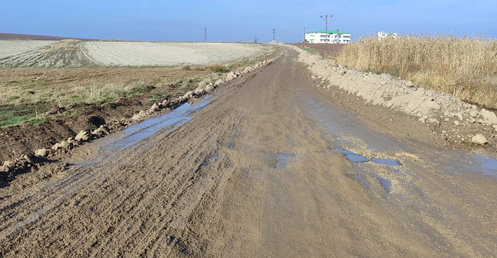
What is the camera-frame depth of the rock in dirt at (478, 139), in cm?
703.5
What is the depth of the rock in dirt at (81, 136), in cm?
751.2
